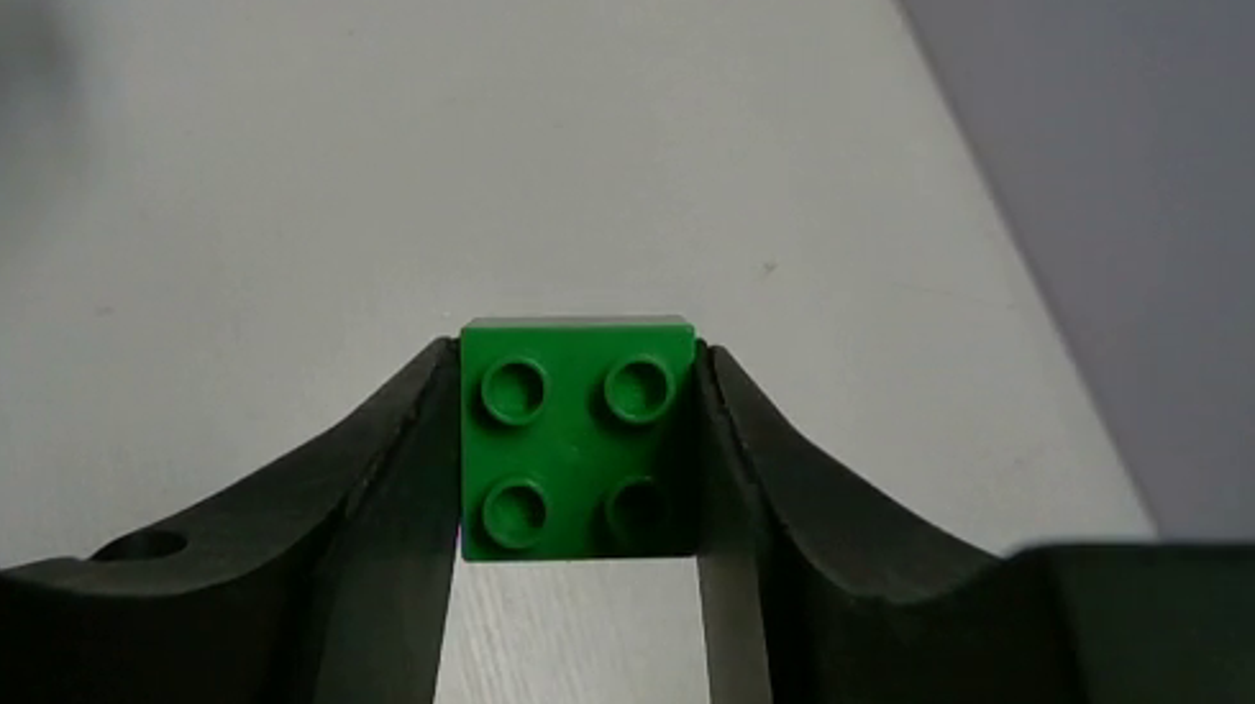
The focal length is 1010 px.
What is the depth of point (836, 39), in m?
0.636
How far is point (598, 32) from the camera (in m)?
0.586
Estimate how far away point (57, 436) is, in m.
0.420
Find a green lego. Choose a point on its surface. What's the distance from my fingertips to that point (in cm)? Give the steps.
Where the fingertips would meet: at (583, 367), depth ≈ 14.9 cm
Green lego: at (577, 451), depth ≈ 13.3 cm
Forward = object depth - fingertip depth = 13.3 - 14.9 = -1.6 cm
Right of the fingertips ≈ 0.0 cm
Down from the fingertips ≈ 0.9 cm
Total distance = √(forward² + right² + down²) = √((-1.6)² + 0.0² + 0.9²) = 1.8 cm
